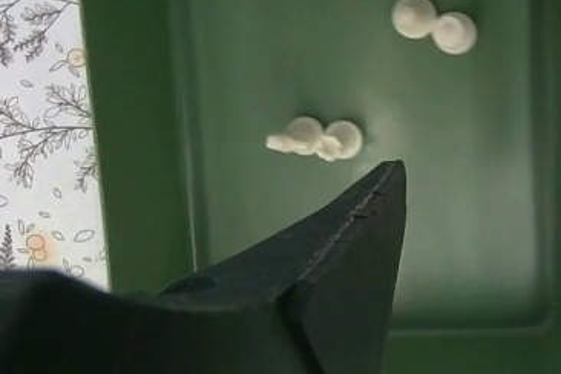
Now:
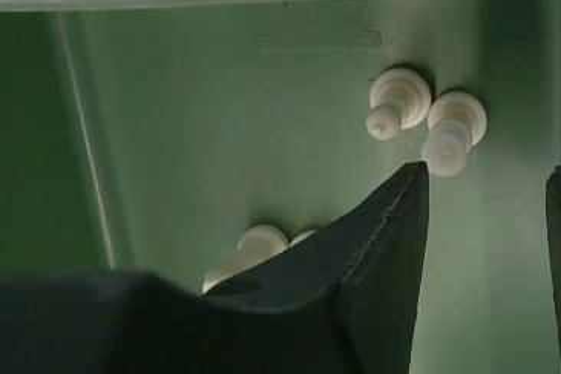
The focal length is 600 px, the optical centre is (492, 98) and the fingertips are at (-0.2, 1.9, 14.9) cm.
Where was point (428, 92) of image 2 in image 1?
[435, 11]
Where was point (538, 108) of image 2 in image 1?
[513, 25]
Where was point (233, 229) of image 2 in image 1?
[284, 116]
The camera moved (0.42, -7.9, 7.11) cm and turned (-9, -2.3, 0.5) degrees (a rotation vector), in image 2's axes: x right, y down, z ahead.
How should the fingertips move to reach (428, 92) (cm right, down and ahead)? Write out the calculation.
In image 1: (435, 11)
Lens distortion: small
With the camera's turn undone = (435, 11) rotated by (9, 2.3, -0.5) degrees = (456, -87)
Disparity in y = -87 - 92 = -179 px
Pixels from centre = -87 - 98 = -185 px
Depth = (focal length * move down - pixels from centre * move ahead) / disparity = (600 * (-7.9) - (-185) * 7.11) / (-179) = (-4740 - (-1315.35)) / (-179) = -3424.65 / (-179) = 19.1 cm
Right of the camera = (x - centre x) * depth / focal length = (428 - 492) * 19.1 / 600 = -2.0 cm
Down from the camera = (y - centre y) * depth / focal length = (92 - 98) * 19.1 / 600 = -0.2 cm
Offset = (right, down, depth) - fingertips = (-2.0, -0.2, 19.1) - (-0.2, 1.9, 14.9) = (-1.8, -2.1, 4.2) cm
Would the fingertips close on that exact spot? no
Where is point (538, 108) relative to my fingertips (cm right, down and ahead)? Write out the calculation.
In image 1: (513, 25)
Lens distortion: small
With the camera's turn undone = (513, 25) rotated by (9, 2.3, -0.5) degrees = (537, -74)
Disparity in y = -74 - 108 = -182 px
Pixels from centre = -74 - 98 = -172 px
Depth = (focal length * move down - pixels from centre * move ahead) / disparity = (600 * (-7.9) - (-172) * 7.11) / (-182) = (-4740 - (-1222.92)) / (-182) = -3517.08 / (-182) = 19.3 cm
Right of the camera = (x - centre x) * depth / focal length = (538 - 492) * 19.3 / 600 = 1.5 cm
Down from the camera = (y - centre y) * depth / focal length = (108 - 98) * 19.3 / 600 = 0.3 cm
Offset = (right, down, depth) - fingertips = (1.5, 0.3, 19.3) - (-0.2, 1.9, 14.9) = (1.7, -1.6, 4.4) cm
Would the fingertips close on that exact spot? no
